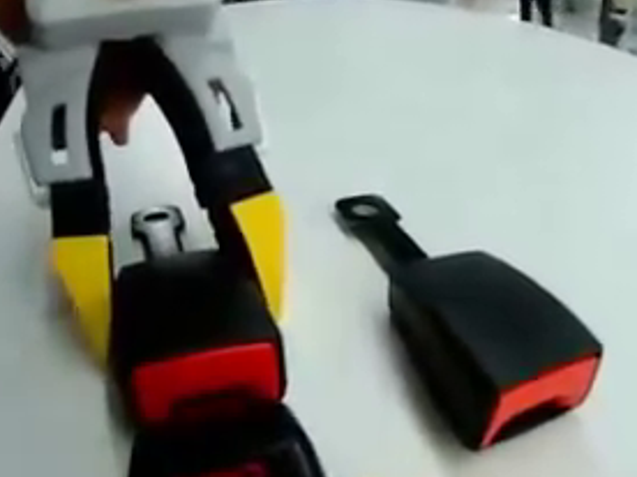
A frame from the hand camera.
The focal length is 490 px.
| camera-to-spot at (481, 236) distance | 0.241 metres. |
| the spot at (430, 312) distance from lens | 0.154 metres. |
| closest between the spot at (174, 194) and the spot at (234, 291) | The spot at (234, 291). |
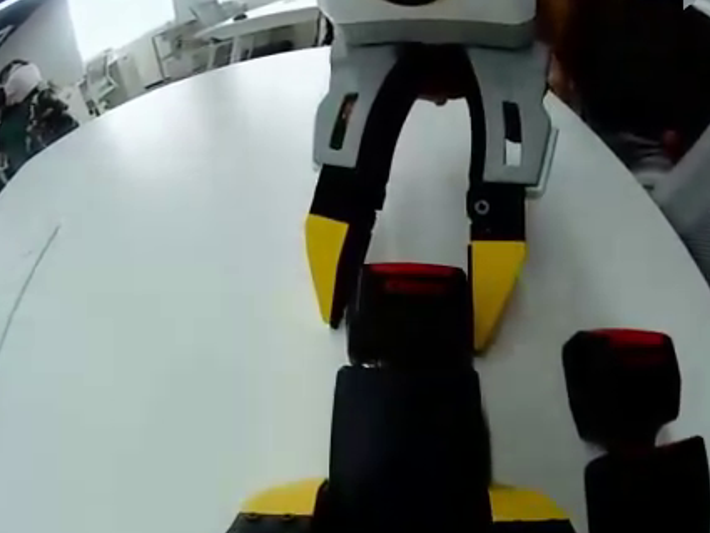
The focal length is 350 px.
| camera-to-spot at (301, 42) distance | 2.069 metres. |
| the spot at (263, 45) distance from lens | 1.958 metres. |
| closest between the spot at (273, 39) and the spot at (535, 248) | The spot at (535, 248). |
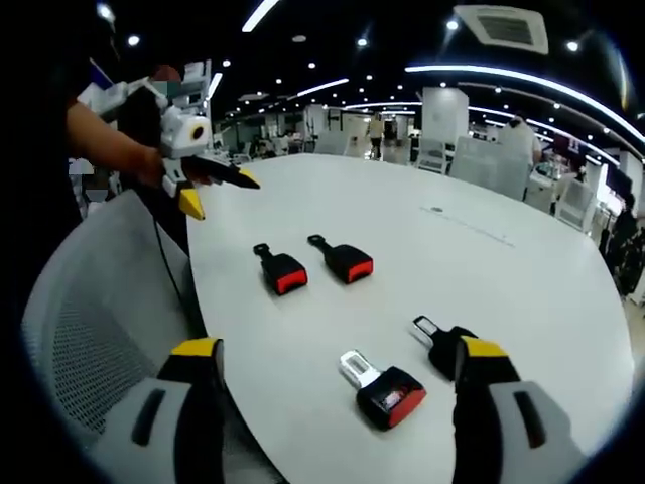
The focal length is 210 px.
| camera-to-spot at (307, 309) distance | 0.264 metres. |
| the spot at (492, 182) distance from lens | 0.812 metres. |
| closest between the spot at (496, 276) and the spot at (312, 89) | The spot at (496, 276). |
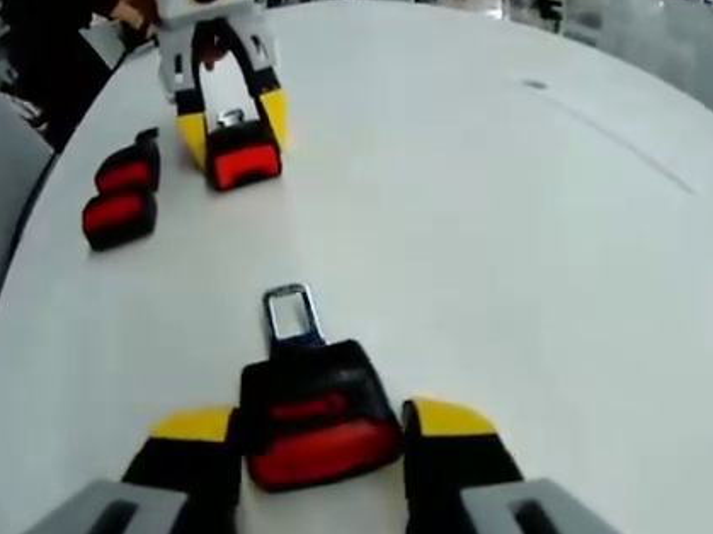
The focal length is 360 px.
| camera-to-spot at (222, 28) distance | 0.235 metres. |
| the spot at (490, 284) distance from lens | 0.174 metres. |
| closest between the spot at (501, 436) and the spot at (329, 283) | The spot at (501, 436). |
